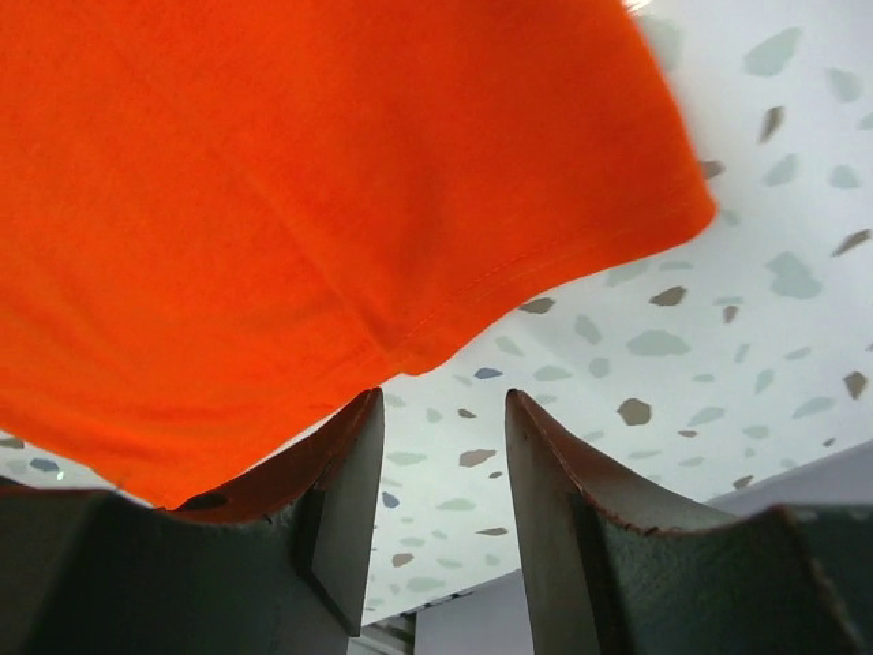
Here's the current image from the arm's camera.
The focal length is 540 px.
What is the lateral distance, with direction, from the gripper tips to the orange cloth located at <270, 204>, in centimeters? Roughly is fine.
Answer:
Left: 6 centimeters.
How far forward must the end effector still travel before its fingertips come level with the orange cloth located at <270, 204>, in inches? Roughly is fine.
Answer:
About 3 inches.
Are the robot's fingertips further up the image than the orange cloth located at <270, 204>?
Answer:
No.
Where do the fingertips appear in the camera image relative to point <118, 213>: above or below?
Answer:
Below.
